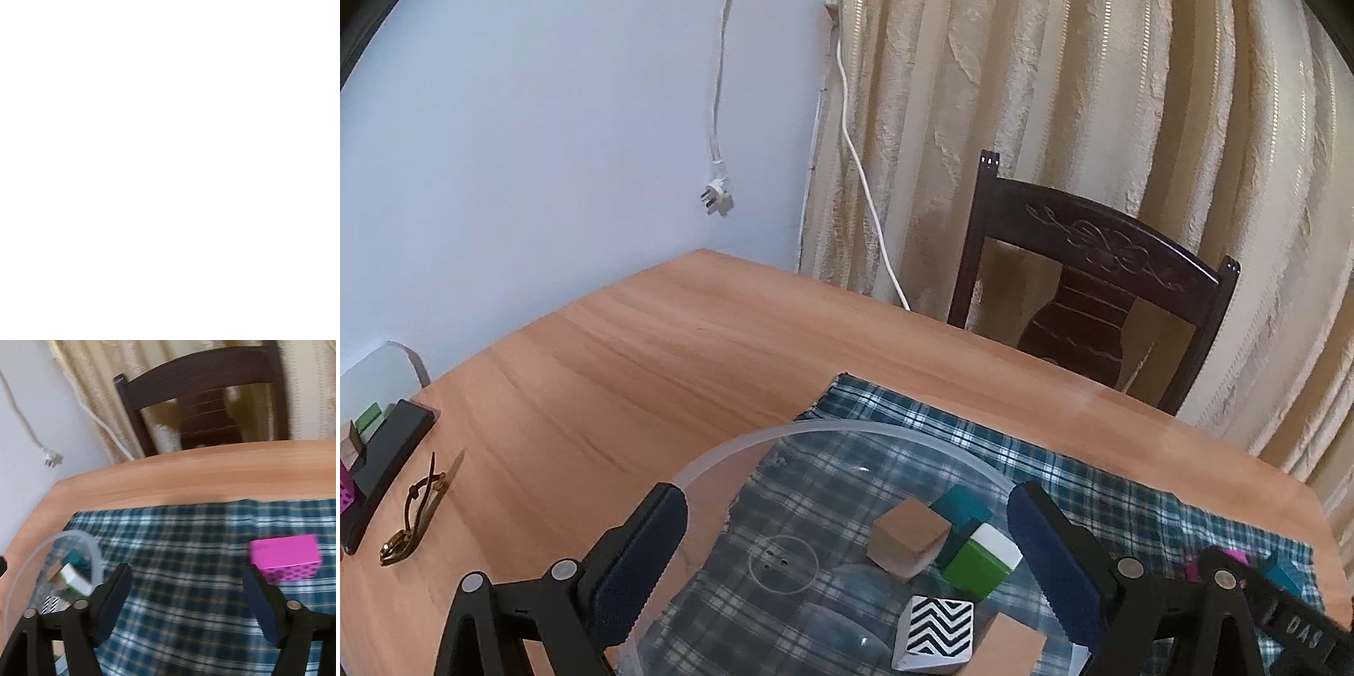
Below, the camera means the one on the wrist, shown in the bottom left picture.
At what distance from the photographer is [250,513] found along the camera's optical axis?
20.1 cm

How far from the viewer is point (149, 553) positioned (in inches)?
8.69

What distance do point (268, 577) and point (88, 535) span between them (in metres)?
0.217

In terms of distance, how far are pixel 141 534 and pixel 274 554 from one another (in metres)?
0.169

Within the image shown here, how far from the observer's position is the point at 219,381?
0.323 metres

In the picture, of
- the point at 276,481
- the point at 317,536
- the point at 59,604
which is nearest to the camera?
the point at 317,536

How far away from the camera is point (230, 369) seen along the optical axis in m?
0.295

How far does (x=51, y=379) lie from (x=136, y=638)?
897mm

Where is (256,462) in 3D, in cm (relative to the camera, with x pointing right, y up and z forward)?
(14.0, 7.4, 27.6)

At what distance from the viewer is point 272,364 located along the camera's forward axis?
246mm

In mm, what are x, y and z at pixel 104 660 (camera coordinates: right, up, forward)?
(-67, -146, 135)

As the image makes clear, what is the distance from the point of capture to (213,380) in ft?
1.072

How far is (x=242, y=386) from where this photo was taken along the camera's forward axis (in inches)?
17.27

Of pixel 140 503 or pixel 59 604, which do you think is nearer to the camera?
pixel 59 604

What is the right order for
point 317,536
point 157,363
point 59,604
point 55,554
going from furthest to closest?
point 157,363
point 55,554
point 59,604
point 317,536

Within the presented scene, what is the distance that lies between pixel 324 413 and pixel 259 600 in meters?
0.469

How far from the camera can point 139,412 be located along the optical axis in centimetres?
45.8

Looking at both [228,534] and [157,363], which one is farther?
[157,363]

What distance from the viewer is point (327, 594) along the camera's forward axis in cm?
10.7

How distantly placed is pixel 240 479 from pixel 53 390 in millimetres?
802

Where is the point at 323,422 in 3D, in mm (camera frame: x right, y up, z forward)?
(360, 212, 308)

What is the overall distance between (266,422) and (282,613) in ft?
1.728

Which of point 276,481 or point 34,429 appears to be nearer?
point 276,481
